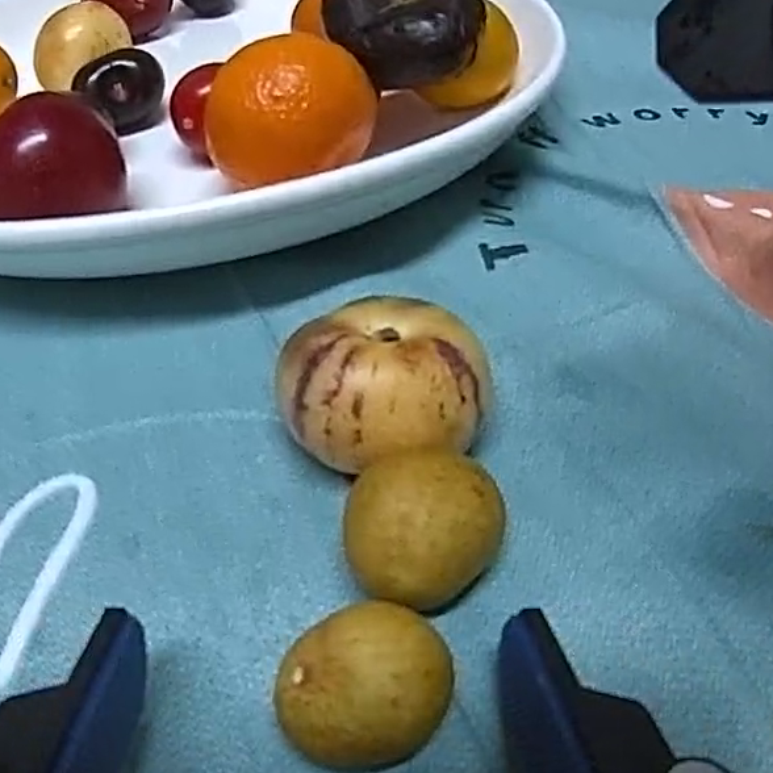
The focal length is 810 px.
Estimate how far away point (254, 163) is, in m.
0.19
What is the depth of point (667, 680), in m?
0.12
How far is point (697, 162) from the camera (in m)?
0.23
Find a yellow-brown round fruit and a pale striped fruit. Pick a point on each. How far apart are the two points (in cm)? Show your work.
Yellow-brown round fruit: pixel (422, 530), depth ≈ 12.7 cm
Pale striped fruit: pixel (383, 385), depth ≈ 14.2 cm
Offset in the image plane ≈ 2.4 cm
Depth offset = 14.2 − 12.7 = 1.5 cm
Distance = √(offset in the image plane² + depth offset²) = √(2.4² + 1.5²) = 2.8 cm
